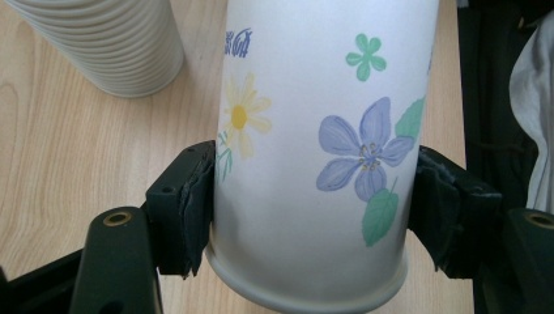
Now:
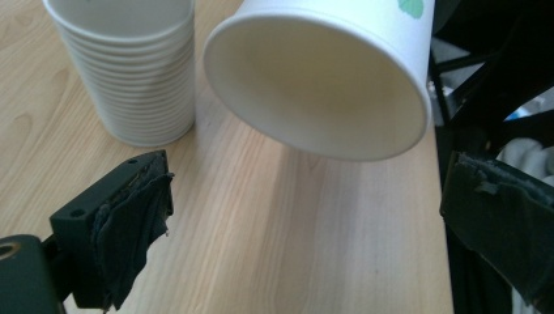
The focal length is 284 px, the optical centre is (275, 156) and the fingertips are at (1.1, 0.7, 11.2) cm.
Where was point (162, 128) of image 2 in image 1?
[153, 75]
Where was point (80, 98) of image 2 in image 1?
[54, 53]
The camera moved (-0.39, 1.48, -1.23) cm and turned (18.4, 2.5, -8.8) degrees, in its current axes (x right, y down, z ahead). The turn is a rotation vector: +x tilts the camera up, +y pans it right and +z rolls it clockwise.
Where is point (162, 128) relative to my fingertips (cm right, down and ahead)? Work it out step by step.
Match in image 1: (153, 75)
Lens distortion: small
Without the rotation = (153, 75) rotated by (-18.4, -2.5, 8.8) degrees = (151, 149)
Disparity in y = 149 - 128 = 21 px
Pixels from centre = 149 - 156 = -7 px
Depth = (focal length × move down - pixels from centre × move ahead) / disparity = (284 × 1.48 - (-7) × (-1.23)) / 21 = (420.32 - 8.61) / 21 = 411.71 / 21 = 19.6 cm
Right of the camera = (x - centre x) × depth / focal length = (162 - 275) × 19.6 / 284 = -7.8 cm
Down from the camera = (y - centre y) × depth / focal length = (128 - 156) × 19.6 / 284 = -1.9 cm
From the fingertips = (right, down, depth) - fingertips = (-7.8, -1.9, 19.6) - (1.1, 0.7, 11.2) = (-8.9, -2.6, 8.4) cm
Between the fingers? no
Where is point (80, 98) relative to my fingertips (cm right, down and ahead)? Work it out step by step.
Match in image 1: (54, 53)
Lens distortion: small
Without the rotation = (54, 53) rotated by (-18.4, -2.5, 8.8) degrees = (63, 115)
Disparity in x = 63 - 80 = -17 px
Pixels from centre = 63 - 275 = -212 px
Depth = (focal length × move right - pixels from centre × move ahead) / disparity = (284 × (-0.39) - (-212) × (-1.23)) / (-17) = (-110.76 - 260.76) / (-17) = -371.52 / (-17) = 21.9 cm
Right of the camera ≈ -15.2 cm
Down from the camera ≈ -4.5 cm
From the fingertips = (right, down, depth) - fingertips = (-15.2, -4.5, 21.9) - (1.1, 0.7, 11.2) = (-16.3, -5.2, 10.7) cm
Between the fingers? no
